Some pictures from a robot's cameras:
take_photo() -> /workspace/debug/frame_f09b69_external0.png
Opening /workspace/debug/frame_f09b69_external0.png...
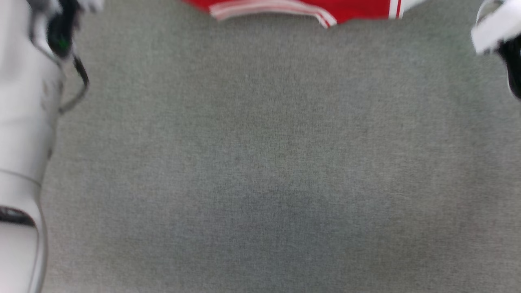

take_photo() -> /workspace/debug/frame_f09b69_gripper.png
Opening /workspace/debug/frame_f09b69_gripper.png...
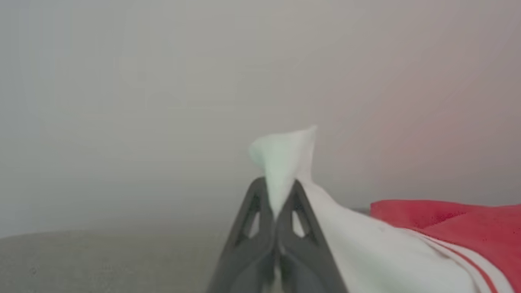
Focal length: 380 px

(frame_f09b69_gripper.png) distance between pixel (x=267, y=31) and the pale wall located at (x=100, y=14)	5 inches
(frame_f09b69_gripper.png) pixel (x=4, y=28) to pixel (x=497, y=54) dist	15 inches
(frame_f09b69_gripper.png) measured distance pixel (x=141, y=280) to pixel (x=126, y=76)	6 inches
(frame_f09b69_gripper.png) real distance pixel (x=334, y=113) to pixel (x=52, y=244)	10 inches
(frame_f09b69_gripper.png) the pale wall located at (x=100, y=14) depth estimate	11 inches
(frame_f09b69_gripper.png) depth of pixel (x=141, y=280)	11 inches
